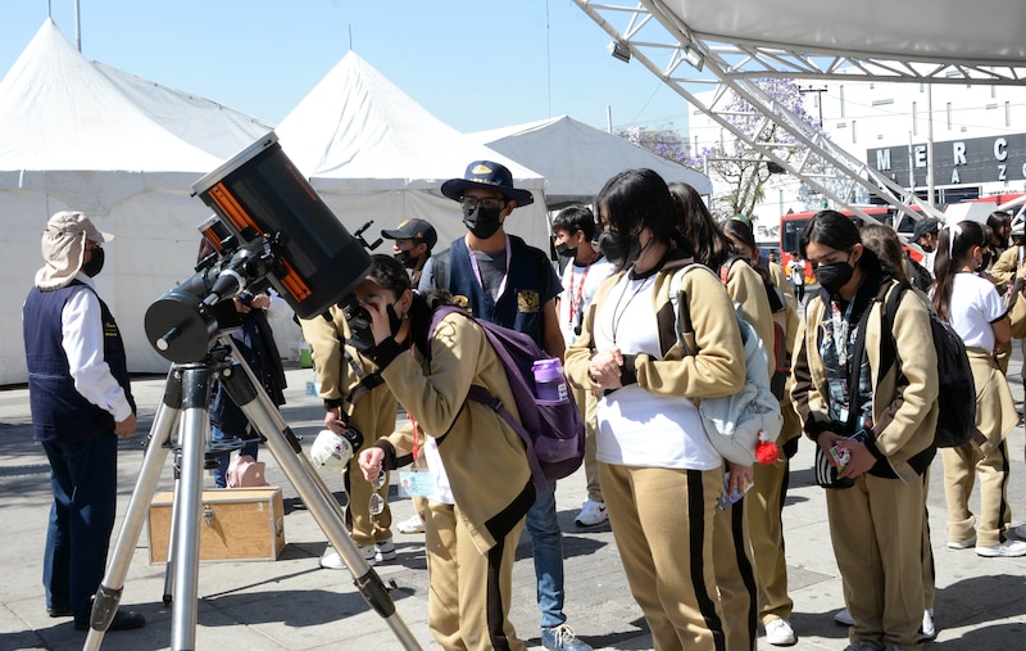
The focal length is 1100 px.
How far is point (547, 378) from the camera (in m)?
3.775
